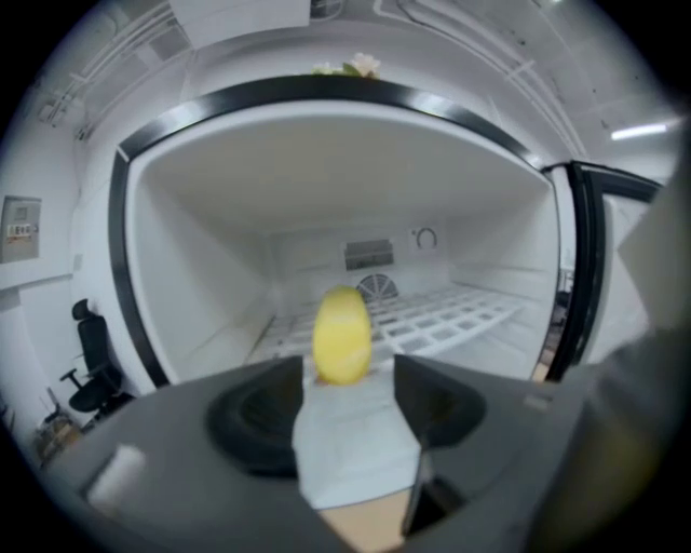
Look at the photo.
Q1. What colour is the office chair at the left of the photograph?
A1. The office chair is black.

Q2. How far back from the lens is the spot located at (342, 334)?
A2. approximately 4.5 inches

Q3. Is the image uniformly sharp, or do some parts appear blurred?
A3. Some parts appear blurred, particularly those closest to the camera.

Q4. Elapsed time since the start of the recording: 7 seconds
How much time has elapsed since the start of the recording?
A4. The elapsed time is 7 seconds.

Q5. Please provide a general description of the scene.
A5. A wide-angle view shows a gripper in front of an open, refrigerator-like compartment with a slatted shelf inside. An object is positioned between the jaws of the gripper. The surrounding room has pale walls, ceiling pipework and a chair to the left.

